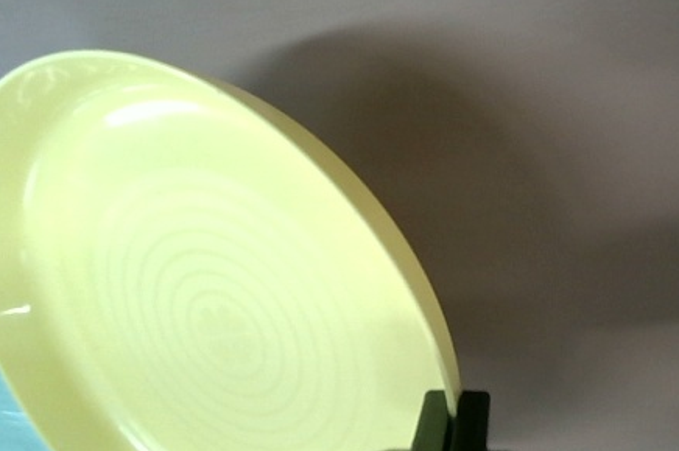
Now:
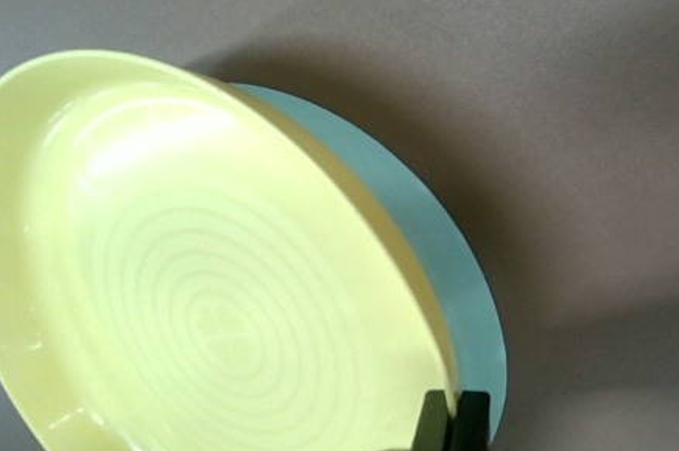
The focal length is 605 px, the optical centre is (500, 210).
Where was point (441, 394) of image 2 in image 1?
on the gripper
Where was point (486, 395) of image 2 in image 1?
on the gripper
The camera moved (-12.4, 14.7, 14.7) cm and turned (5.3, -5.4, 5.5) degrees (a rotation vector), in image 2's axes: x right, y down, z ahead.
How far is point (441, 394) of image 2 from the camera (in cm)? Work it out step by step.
Same point in image 1: it moves with the camera, so can't triangulate
Depth ≈ 15.3 cm
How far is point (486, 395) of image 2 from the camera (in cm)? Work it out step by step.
Same point in image 1: it moves with the camera, so can't triangulate
Depth ≈ 15.4 cm
